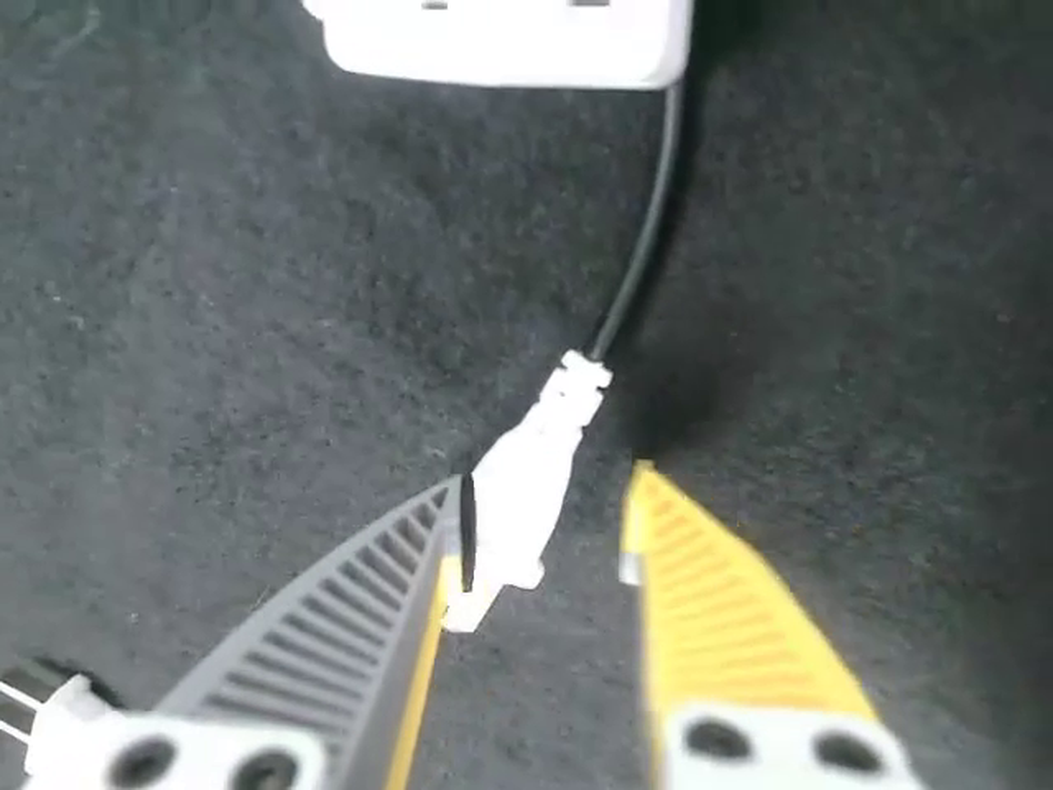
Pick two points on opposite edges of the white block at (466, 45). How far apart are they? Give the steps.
Physical size ≈ 5.3 cm
Endpoints: (326, 45), (688, 45)
Size in pixels = 688 - 326 = 362 px
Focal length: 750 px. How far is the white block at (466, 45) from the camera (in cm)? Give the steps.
Depth = focal length * physical size / size in pixels = 750 * 5.3 / 362 = 11.0 cm
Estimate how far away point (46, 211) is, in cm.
15.6
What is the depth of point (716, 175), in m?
0.124
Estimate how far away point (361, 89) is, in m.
0.133
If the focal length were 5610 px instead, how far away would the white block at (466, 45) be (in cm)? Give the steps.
Depth = focal length * physical size / size in pixels = 5610 * 5.3 / 362 = 82.1 cm
